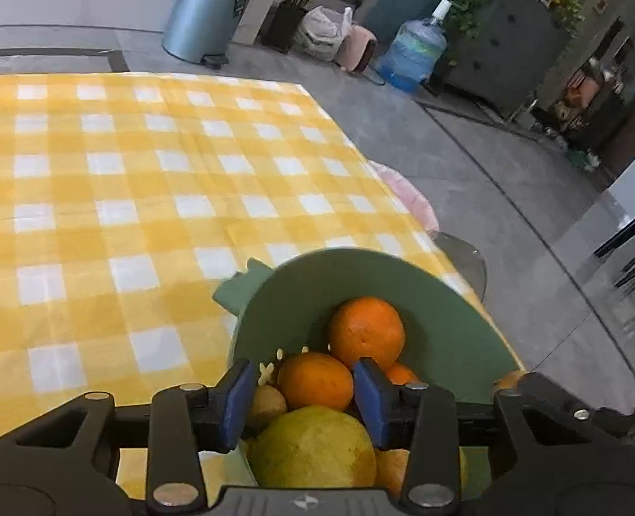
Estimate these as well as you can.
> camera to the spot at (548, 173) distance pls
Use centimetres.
Close to 289.2 centimetres.
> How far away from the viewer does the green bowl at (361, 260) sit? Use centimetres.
It's 25.2 centimetres away.
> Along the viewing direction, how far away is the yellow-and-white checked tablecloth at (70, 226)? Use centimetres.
Roughly 25.7 centimetres from the viewpoint.
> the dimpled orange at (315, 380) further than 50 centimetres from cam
Nope
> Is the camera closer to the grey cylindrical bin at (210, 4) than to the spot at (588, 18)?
Yep
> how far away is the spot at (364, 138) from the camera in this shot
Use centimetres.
Somewhere near 159.6 centimetres.
